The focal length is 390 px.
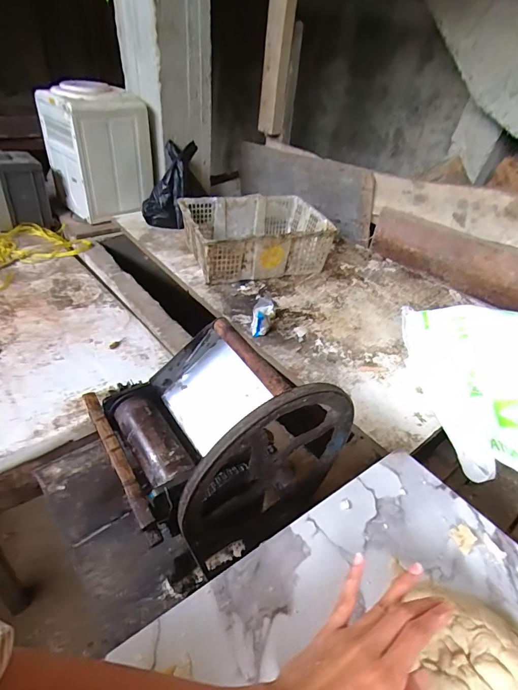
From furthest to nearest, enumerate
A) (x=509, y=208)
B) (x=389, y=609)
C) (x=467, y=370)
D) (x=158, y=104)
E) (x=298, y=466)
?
(x=158, y=104) > (x=509, y=208) > (x=467, y=370) > (x=298, y=466) > (x=389, y=609)

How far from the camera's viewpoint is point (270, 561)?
1.338ft

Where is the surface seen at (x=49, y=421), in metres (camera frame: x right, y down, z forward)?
(-0.444, 0.162, 0.822)

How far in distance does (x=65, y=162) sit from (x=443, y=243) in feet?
4.87

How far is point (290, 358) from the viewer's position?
100.4 cm

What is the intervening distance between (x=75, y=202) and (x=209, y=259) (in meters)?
0.76

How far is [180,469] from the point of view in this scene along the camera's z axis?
46.7 centimetres

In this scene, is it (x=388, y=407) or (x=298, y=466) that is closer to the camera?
(x=298, y=466)

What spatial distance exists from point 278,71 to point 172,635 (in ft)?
6.47

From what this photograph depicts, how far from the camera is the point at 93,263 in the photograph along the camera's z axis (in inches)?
54.10

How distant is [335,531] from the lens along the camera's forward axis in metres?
0.44

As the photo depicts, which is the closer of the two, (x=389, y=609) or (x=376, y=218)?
(x=389, y=609)

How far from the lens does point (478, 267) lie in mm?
1329

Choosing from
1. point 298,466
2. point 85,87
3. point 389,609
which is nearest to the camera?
point 389,609

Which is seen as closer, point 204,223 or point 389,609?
point 389,609

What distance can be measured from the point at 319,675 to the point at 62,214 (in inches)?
71.01

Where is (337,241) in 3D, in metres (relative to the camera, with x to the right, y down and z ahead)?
(0.327, -0.430, 1.612)

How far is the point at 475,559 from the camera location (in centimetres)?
42.2

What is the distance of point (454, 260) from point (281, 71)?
1114 millimetres

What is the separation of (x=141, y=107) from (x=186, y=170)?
0.956 feet

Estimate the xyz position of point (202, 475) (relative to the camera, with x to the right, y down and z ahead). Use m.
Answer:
(-0.058, 0.133, 0.398)

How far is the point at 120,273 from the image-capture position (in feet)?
4.33

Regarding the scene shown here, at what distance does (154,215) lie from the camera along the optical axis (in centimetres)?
153.1
